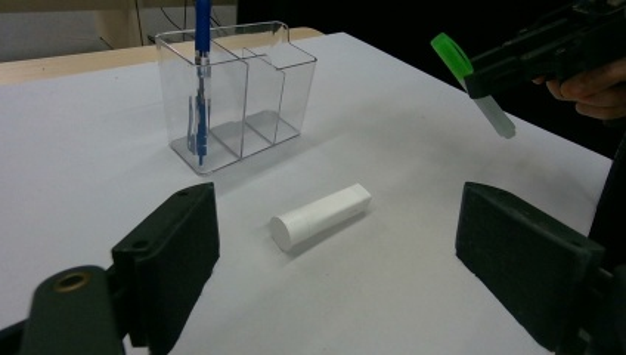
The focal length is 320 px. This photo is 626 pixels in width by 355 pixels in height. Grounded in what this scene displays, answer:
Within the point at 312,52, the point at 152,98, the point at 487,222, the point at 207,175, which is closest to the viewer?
the point at 487,222

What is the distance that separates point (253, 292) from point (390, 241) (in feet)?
0.392

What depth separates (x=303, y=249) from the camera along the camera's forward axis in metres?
0.243

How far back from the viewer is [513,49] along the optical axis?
287mm

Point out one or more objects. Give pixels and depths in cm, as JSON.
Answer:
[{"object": "highlighter", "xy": [453, 59], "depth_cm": 28.5}, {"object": "cylinder", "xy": [321, 215], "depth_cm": 24.3}]

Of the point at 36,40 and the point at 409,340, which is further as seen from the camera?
the point at 36,40

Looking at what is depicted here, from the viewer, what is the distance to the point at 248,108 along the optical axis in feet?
0.884

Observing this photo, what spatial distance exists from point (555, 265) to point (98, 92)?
1.338ft

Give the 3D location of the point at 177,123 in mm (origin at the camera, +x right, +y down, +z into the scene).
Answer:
(-113, -46, 268)

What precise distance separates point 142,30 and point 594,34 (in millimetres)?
1789

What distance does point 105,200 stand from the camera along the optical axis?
0.787ft

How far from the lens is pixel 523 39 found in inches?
11.14

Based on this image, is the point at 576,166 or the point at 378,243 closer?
the point at 378,243

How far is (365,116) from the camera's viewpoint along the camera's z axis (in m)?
0.416

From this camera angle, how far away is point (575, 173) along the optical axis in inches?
16.19

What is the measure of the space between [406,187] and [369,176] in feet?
0.127

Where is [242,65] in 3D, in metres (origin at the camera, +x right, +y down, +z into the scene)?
(-0.052, -0.083, 0.238)

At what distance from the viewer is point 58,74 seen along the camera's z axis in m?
0.387
